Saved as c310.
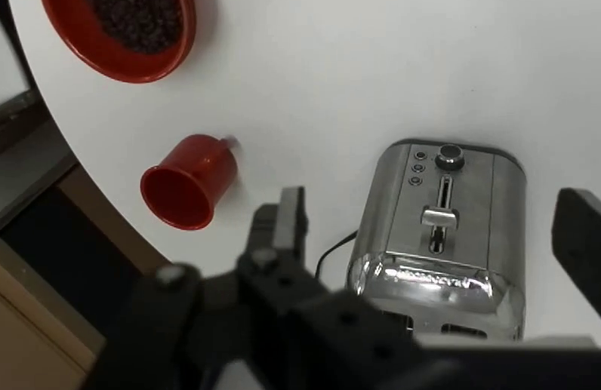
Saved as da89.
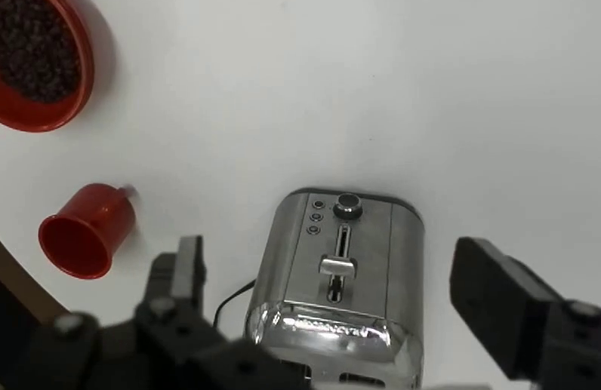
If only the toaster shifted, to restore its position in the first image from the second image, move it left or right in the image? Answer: Right
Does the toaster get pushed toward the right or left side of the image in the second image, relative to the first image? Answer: Left
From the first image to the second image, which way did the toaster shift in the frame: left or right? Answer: Left
